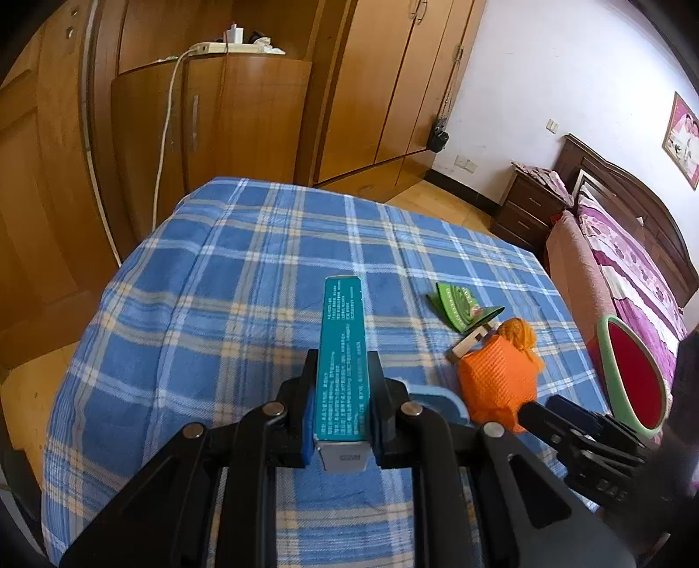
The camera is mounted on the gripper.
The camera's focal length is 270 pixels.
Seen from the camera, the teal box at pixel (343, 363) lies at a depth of 101 millimeters.
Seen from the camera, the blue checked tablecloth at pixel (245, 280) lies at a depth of 223 millimeters.
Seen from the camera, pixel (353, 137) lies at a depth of 839 millimeters.
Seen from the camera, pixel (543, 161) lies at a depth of 1462 millimeters.
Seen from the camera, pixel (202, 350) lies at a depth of 168 millimeters.
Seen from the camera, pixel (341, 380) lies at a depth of 95 millimeters.
